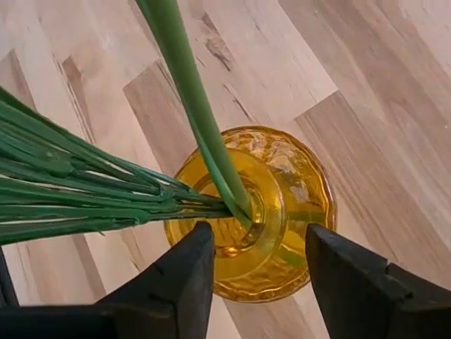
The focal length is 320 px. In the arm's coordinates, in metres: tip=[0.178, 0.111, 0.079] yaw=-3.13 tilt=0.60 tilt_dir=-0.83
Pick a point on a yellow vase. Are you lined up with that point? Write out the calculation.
Yellow vase: at (260, 273)
Going straight down, the gripper lands at: (279, 230)
Gap right in the picture ≈ -0.008 m
Gap up in the picture ≈ -0.017 m
Picture right, in the arm's axes = (cos(yaw), sin(yaw)) = (cos(-3.13), sin(-3.13)) = (-1.000, -0.012)
Picture up, in the arm's axes = (-sin(yaw), cos(yaw)) = (0.012, -1.000)
Move = gap right · picture right + gap up · picture up = -0.008 · (-1.000, -0.012) + (-0.017) · (0.012, -1.000) = (0.008, 0.017) m
New position = tip + move = (0.178, 0.111) + (0.008, 0.017) = (0.186, 0.128) m
Distance to move = √(0.008² + 0.017²) = 0.019 m
Lined up (within 0.02 m)? 0.019 < 0.02, so yes
